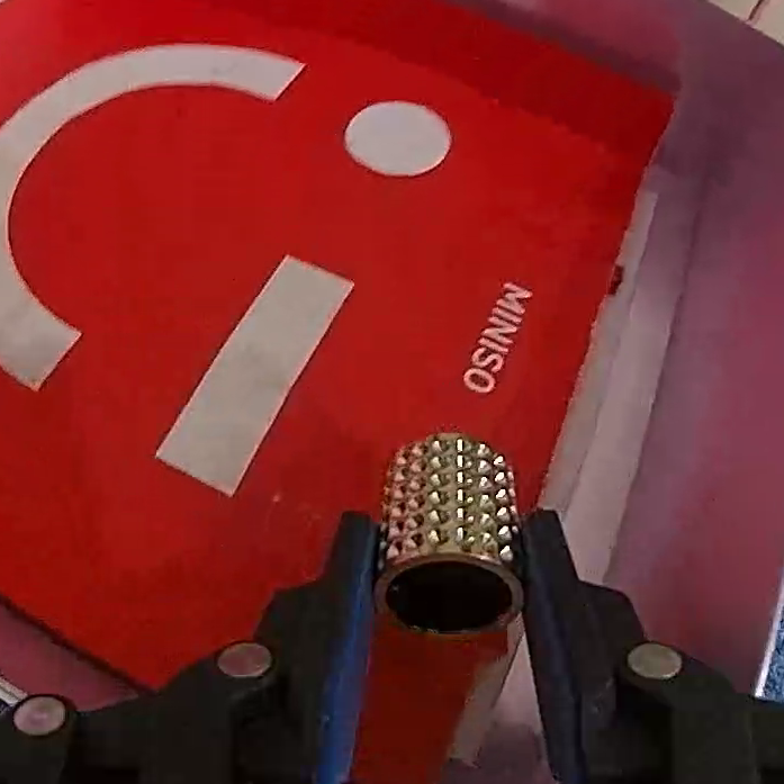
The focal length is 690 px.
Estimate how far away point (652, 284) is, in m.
0.199
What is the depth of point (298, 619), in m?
0.086
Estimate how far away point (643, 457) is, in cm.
17.1
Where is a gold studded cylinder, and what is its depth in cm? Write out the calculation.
Position in the image: (478, 519)
Endpoints: (384, 534), (515, 534)
Size in pixels = 515 − 384 = 131 px
Real size ≈ 2.2 cm
Distance = focal length × real size / size in pixels = 690 × 2.2 / 131 = 11.6 cm
